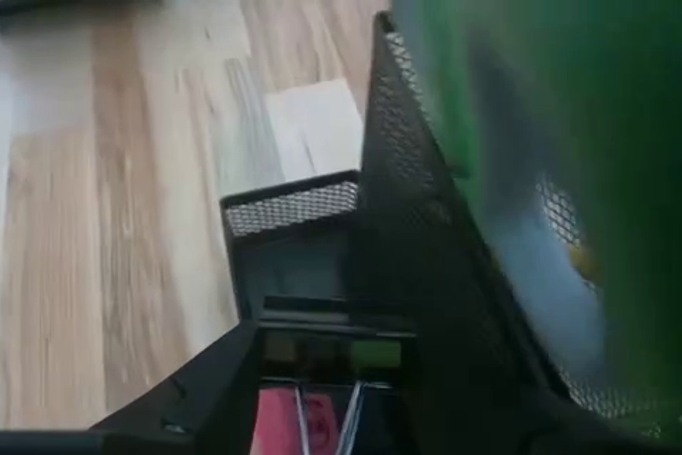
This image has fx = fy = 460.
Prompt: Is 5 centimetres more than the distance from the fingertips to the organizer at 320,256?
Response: no

